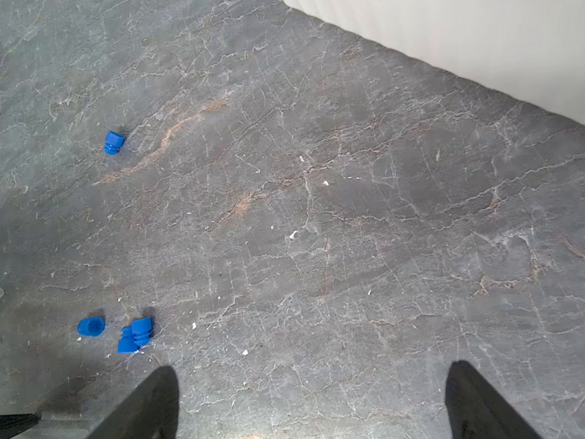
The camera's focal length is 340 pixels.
In a straight line, how far is the blue stopper at (x=113, y=139) from the fingertips? Answer in a sentence. I'd put it at 343 mm.
